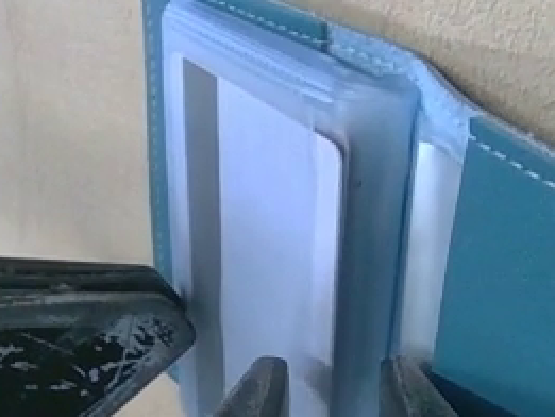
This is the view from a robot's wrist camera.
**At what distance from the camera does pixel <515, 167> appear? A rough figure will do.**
12 cm

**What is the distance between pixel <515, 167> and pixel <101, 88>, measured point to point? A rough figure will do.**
14 cm

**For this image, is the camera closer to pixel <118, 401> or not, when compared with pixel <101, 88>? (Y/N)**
Y

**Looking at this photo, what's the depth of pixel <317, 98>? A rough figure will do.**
14 cm

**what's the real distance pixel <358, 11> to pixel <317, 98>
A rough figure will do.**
2 cm

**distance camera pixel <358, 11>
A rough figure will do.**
15 cm

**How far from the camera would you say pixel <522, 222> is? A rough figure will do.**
12 cm

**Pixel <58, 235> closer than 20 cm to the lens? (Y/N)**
N

